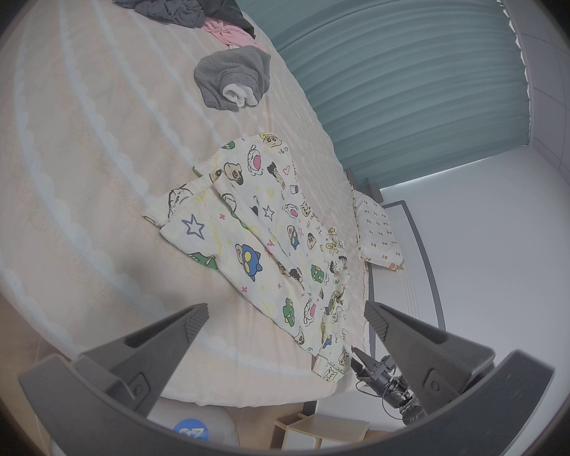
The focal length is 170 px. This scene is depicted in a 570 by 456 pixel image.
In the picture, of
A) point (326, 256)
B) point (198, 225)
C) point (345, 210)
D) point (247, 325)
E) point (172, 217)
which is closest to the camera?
point (172, 217)

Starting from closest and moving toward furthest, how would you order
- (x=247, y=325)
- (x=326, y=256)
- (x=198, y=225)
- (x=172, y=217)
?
(x=172, y=217) → (x=198, y=225) → (x=247, y=325) → (x=326, y=256)

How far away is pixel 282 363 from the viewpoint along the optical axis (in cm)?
23.2

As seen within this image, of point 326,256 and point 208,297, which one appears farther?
point 326,256

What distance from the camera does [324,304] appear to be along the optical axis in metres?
0.398

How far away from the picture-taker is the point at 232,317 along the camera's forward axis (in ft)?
0.611

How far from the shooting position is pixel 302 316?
0.295 metres

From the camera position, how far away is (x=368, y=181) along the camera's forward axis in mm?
1755

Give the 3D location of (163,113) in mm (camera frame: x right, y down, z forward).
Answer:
(-161, -150, 160)

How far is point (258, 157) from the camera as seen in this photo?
304 mm

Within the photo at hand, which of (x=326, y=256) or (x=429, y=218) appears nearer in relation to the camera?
(x=326, y=256)

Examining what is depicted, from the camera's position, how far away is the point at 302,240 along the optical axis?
38.9cm

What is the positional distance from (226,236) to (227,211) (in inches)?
1.38

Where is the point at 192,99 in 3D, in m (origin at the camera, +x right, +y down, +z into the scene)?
(-0.150, -0.207, 0.204)

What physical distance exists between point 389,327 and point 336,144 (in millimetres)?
1745

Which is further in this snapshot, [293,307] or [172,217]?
[293,307]

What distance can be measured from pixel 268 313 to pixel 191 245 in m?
0.145

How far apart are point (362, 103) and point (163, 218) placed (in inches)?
65.10

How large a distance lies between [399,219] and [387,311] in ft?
5.154

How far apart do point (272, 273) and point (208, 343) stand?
12.9 cm

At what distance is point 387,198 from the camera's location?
1561 millimetres

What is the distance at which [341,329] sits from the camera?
44.9cm

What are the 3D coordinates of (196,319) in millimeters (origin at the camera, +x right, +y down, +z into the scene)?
(-50, 51, 80)
